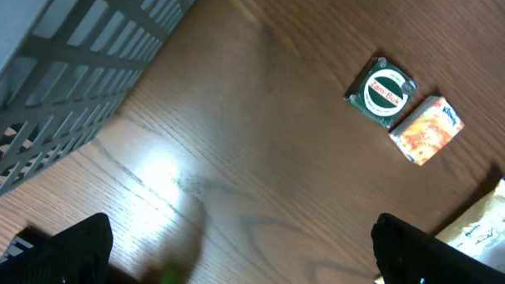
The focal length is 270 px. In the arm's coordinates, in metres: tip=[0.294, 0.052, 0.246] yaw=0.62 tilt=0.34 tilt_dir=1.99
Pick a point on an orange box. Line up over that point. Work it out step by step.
Orange box: at (427, 129)
Spot straight below the gripper: (225, 136)
Offset right in the image ≈ 0.248 m
Offset up in the image ≈ 0.011 m
Image right, in the arm's axes = (cos(yaw), sin(yaw)) = (cos(0.62), sin(0.62)) = (0.814, 0.581)
Image up, in the arm's axes = (-sin(yaw), cos(yaw)) = (-0.581, 0.814)
Move = offset right × image right + offset up × image up = 0.248 × (0.814, 0.581) + 0.011 × (-0.581, 0.814) = (0.195, 0.153) m
Target = tip + move = (0.294, 0.052) + (0.195, 0.153) = (0.489, 0.205) m
Length of the move = √(0.195² + 0.153²) = 0.248 m
Lined up before moving (within 0.02 m)? 0.248 ≥ 0.02, so no
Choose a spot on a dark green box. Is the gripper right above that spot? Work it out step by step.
Dark green box: at (380, 93)
Spot straight below the gripper: (225, 136)
Offset right in the image ≈ 0.187 m
Offset up in the image ≈ 0.056 m
Image right, in the arm's axes = (cos(yaw), sin(yaw)) = (cos(0.62), sin(0.62)) = (0.814, 0.581)
Image up, in the arm's axes = (-sin(yaw), cos(yaw)) = (-0.581, 0.814)
Move = offset right × image right + offset up × image up = 0.187 × (0.814, 0.581) + 0.056 × (-0.581, 0.814) = (0.120, 0.154) m
Target = tip + move = (0.294, 0.052) + (0.120, 0.154) = (0.414, 0.206) m
Length of the move = √(0.120² + 0.154²) = 0.195 m
Lined up (within 0.02 m)? 0.195 ≥ 0.02, so no
